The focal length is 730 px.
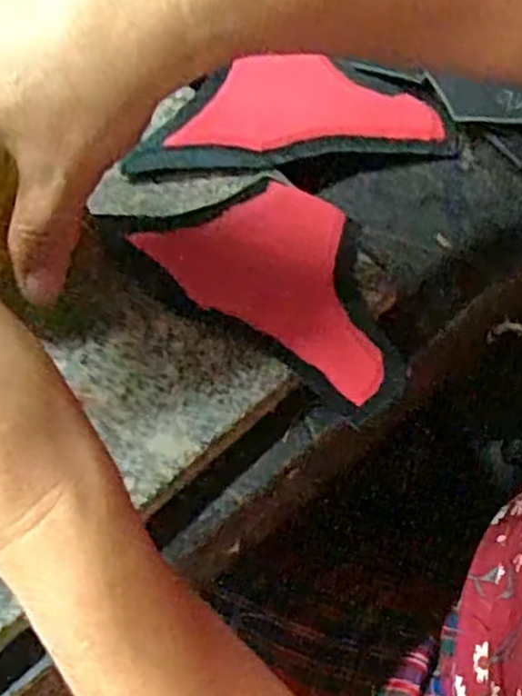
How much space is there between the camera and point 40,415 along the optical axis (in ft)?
0.741

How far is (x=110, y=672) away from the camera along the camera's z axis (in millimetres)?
215

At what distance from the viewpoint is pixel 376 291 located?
345 mm

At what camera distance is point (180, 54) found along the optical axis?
0.243 m

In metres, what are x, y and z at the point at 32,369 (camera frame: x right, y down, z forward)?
(-0.065, 0.009, 0.231)

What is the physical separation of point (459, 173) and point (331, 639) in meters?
0.306

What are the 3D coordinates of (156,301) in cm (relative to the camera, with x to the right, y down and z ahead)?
(-4.5, -1.8, 36.0)

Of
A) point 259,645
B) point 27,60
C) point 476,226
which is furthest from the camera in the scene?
point 259,645

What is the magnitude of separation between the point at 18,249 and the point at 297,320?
11.5cm

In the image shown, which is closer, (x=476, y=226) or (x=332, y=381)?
(x=332, y=381)

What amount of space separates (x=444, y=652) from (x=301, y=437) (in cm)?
19.0

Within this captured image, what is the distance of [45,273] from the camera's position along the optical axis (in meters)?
0.294

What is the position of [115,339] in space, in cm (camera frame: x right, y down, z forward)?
(-6.3, 0.0, 35.6)

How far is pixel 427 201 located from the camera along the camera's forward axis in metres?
0.378

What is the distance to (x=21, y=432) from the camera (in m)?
0.222

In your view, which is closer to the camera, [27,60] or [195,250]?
[27,60]

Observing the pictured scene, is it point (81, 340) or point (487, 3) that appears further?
point (81, 340)

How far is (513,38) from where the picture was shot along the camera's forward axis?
259mm

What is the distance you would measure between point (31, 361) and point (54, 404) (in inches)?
0.55

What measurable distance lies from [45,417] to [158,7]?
11.9 centimetres

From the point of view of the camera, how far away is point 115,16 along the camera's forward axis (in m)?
0.237

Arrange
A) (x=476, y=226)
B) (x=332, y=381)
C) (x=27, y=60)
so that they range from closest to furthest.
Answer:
1. (x=27, y=60)
2. (x=332, y=381)
3. (x=476, y=226)

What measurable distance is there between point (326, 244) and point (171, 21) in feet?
0.446
